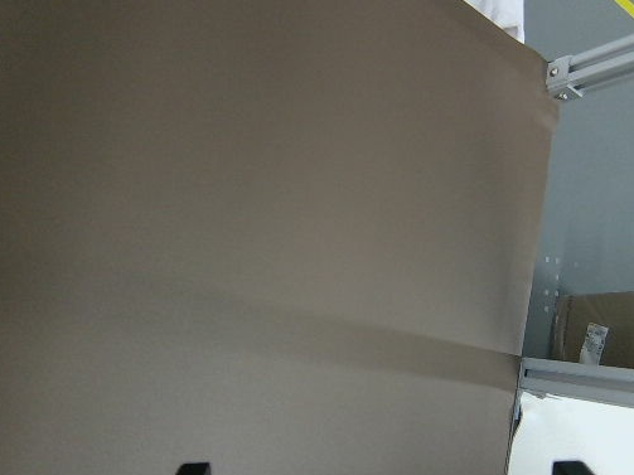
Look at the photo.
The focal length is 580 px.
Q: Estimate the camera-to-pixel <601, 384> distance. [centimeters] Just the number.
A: 45.4
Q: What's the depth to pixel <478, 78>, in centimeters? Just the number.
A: 49.0
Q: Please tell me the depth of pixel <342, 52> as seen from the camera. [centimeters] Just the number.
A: 42.6
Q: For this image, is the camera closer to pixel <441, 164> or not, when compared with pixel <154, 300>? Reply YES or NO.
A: NO
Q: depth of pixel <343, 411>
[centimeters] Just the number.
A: 41.4
